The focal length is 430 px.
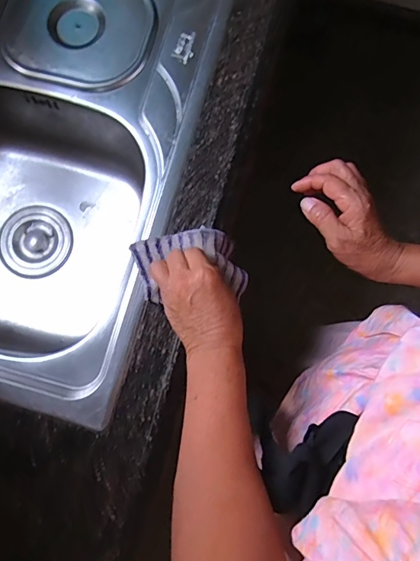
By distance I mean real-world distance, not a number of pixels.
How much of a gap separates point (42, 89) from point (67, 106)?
0.112ft

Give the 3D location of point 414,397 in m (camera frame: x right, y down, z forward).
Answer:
(0.124, 0.071, 0.268)

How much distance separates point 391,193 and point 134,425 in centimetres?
111.8

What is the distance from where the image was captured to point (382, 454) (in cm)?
27.7

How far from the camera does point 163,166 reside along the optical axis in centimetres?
49.6

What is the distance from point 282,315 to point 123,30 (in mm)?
656

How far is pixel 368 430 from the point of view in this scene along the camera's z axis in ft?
0.960

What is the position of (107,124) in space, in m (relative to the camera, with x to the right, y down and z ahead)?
(-0.133, -0.201, 0.540)

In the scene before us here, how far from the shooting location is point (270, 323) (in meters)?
0.979

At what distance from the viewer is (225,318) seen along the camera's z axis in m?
0.389

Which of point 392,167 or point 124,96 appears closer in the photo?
point 124,96

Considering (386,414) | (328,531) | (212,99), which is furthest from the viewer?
(212,99)

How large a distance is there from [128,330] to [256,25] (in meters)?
0.397

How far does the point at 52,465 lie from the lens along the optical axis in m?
0.434

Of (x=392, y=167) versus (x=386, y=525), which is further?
(x=392, y=167)

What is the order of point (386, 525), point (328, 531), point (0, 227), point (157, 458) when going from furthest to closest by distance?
point (0, 227) > point (157, 458) > point (328, 531) > point (386, 525)

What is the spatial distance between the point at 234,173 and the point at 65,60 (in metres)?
0.260

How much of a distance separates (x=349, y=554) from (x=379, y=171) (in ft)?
4.074

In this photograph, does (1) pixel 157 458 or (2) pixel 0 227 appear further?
(2) pixel 0 227

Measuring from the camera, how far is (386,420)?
285 mm

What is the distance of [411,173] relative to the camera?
1263 millimetres

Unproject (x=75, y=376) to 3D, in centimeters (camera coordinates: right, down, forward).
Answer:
(-14.4, 10.3, 45.7)

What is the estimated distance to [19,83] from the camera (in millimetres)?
515
